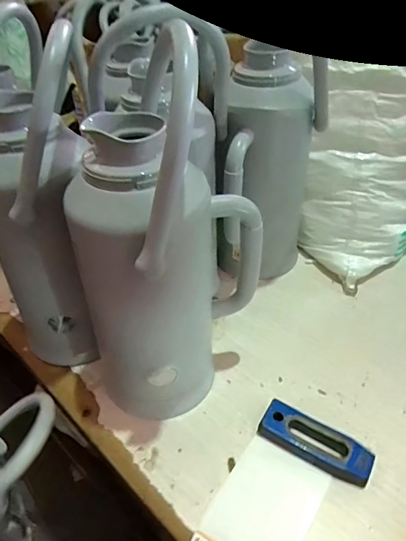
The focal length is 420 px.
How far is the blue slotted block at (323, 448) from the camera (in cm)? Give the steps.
Endpoints: (263, 414), (371, 473)
True size ≈ 15.9 cm
Size in pixels = √((371 − 263)² + (473 − 414)²) = 123 px
Depth = focal length × true size ÷ size in pixels = 420 × 15.9 ÷ 123 = 54.3 cm
